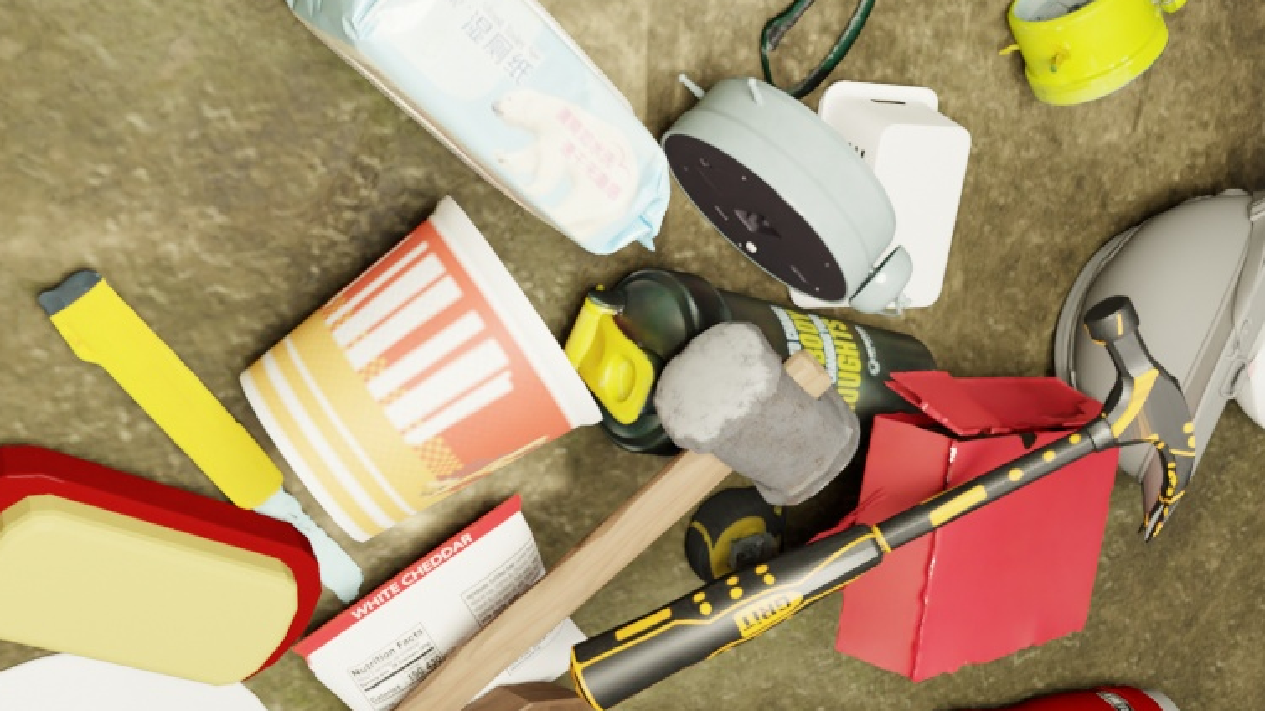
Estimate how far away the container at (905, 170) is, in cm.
85.8
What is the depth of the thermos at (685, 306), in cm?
82.5
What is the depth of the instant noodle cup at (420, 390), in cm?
70.4
